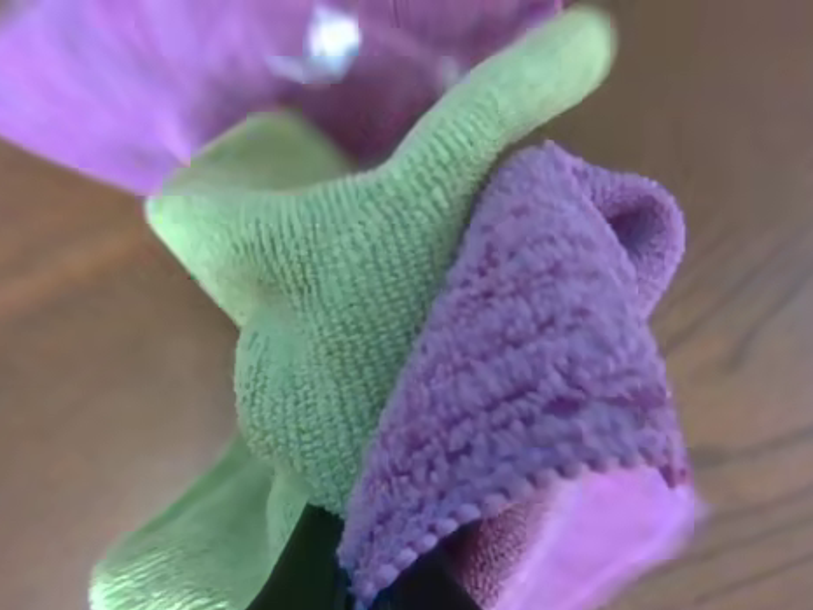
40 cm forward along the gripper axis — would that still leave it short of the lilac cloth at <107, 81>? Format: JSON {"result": false}
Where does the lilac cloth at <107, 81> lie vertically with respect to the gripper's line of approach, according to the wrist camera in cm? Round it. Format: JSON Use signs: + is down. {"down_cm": -6}
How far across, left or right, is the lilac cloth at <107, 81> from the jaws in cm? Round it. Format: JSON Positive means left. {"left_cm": 11}
